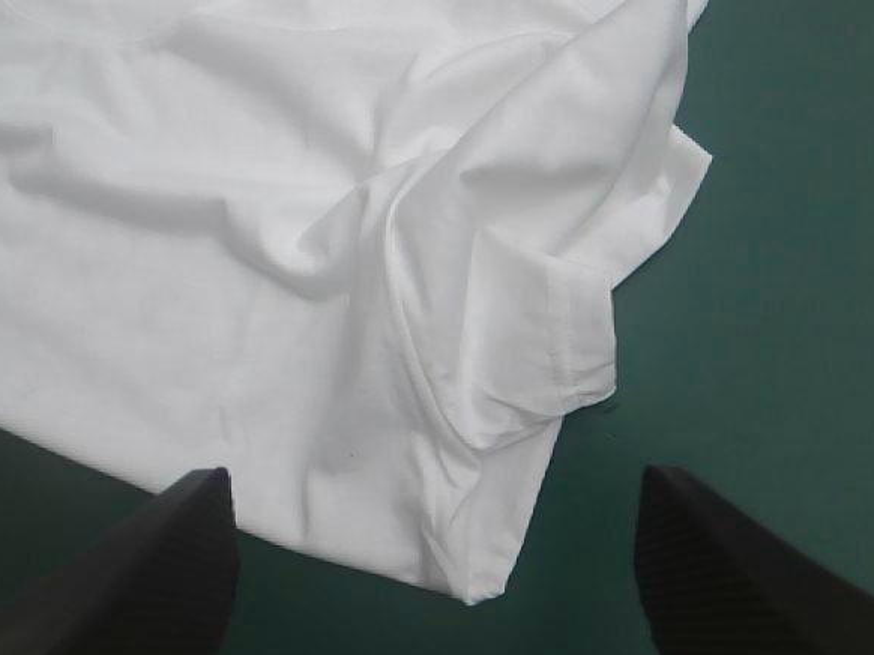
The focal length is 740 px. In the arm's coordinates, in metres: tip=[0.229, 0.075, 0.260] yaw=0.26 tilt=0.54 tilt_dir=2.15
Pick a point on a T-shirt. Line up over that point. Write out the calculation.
T-shirt: at (320, 256)
Spot straight below the gripper: (504, 473)
Error right in the image ~ -0.077 m
Error up in the image ~ 0.088 m
Image right, in the arm's axes = (cos(yaw), sin(yaw)) = (cos(0.26), sin(0.26)) = (0.966, 0.257)
Image up, in the arm's axes = (-sin(yaw), cos(yaw)) = (-0.257, 0.966)
Move = error right * image right + error up * image up = -0.077 * (0.966, 0.257) + 0.088 * (-0.257, 0.966) = (-0.097, 0.065) m
New position = tip + move = (0.229, 0.075) + (-0.097, 0.065) = (0.132, 0.140) m
Length of the move = sqrt((-0.097)**2 + 0.065**2) = 0.117 m
Lined up to begin with (within 0.02 m)? 0.117 >= 0.02, so no
